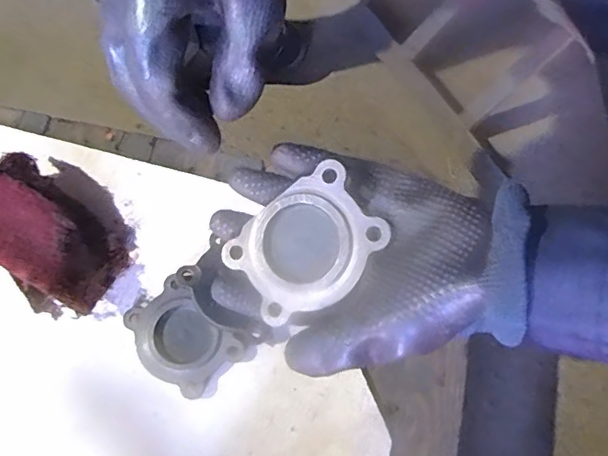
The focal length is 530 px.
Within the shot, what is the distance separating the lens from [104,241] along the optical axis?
42.2 centimetres

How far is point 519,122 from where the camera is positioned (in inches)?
24.38

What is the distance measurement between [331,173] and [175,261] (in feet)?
0.625

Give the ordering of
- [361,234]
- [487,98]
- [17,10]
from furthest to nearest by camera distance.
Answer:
[17,10] → [487,98] → [361,234]

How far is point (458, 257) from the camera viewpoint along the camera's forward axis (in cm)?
25.1

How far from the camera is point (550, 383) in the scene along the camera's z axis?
1.773 ft

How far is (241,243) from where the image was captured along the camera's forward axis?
0.982 ft

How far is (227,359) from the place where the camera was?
399mm

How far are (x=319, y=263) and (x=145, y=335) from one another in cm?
18.0

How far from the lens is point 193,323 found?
40.1 centimetres

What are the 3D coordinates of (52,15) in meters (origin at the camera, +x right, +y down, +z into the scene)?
(-0.306, -0.258, 0.637)

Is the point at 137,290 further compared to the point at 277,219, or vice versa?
the point at 137,290

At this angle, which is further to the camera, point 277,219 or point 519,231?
point 277,219

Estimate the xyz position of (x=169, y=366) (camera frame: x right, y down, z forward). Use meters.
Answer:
(-0.100, 0.103, 0.391)

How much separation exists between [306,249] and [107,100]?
0.423 m

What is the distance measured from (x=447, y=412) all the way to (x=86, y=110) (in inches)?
19.43

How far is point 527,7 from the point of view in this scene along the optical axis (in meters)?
0.652

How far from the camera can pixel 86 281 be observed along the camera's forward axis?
1.300ft

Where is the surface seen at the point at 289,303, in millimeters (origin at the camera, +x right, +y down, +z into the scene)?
(-8, 41, 288)

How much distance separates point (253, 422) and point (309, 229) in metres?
0.183

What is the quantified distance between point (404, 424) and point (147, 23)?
33.0cm

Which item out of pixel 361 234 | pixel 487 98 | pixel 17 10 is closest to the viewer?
pixel 361 234

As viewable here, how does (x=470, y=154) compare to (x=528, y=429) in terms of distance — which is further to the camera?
(x=470, y=154)
